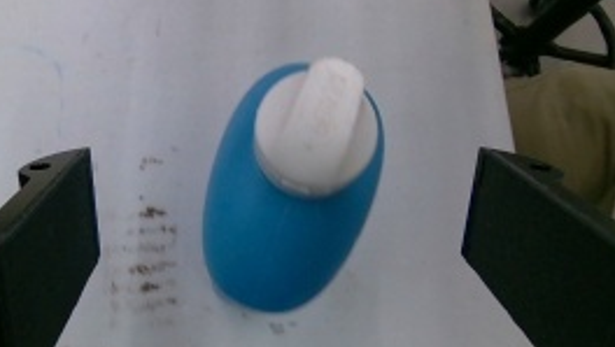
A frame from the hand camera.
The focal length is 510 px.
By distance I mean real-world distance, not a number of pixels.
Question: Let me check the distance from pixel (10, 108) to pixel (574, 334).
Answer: around 333mm

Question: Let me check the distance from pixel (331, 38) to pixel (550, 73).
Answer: around 273mm

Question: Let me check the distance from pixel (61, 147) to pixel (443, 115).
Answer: around 254mm

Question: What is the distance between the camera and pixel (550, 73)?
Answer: around 522mm

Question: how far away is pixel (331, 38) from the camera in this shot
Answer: around 356mm

